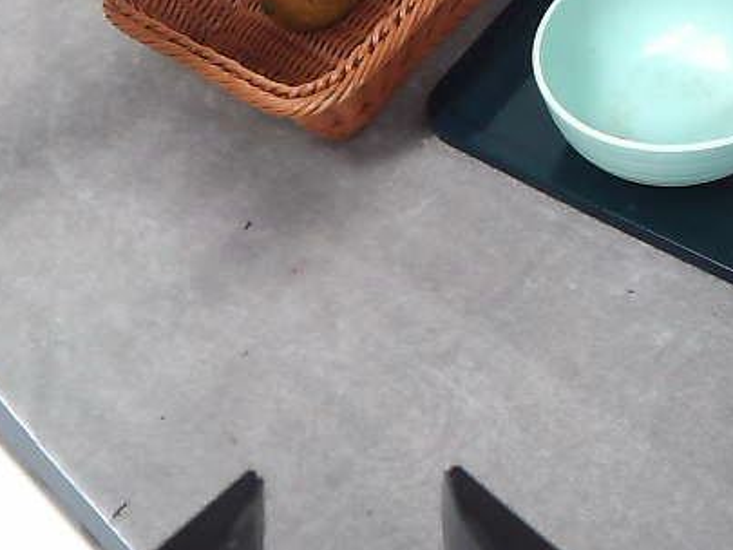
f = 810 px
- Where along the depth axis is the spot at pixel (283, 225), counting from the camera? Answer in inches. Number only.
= 17.0
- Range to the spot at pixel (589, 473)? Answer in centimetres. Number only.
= 32.3
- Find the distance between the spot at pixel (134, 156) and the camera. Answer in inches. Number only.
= 19.3
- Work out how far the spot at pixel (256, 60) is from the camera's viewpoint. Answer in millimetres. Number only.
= 490
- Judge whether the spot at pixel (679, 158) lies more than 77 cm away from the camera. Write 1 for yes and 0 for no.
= 0
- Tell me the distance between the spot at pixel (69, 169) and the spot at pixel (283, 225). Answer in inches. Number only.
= 6.2
